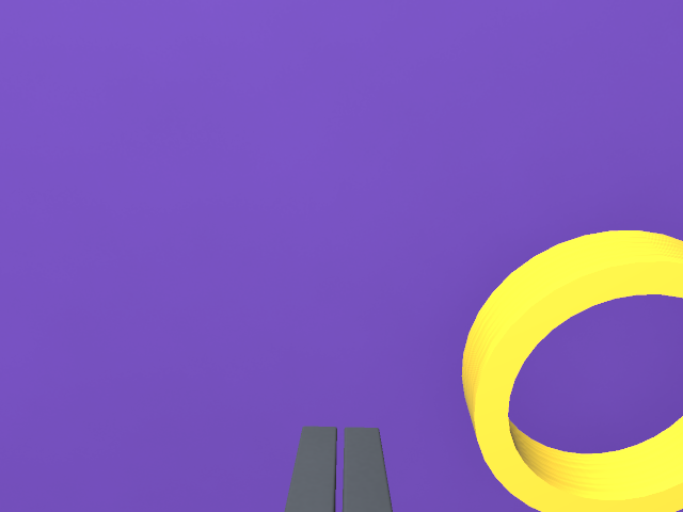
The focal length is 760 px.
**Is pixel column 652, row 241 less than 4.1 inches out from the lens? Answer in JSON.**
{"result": false}

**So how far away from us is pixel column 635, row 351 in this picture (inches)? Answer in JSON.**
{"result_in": 10.1}

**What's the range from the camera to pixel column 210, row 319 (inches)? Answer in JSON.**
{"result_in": 9.8}

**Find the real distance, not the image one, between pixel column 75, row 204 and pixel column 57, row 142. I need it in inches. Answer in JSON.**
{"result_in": 0.8}

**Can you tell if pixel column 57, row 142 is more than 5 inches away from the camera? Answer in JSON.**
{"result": true}

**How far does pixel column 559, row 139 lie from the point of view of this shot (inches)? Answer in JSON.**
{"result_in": 8.9}

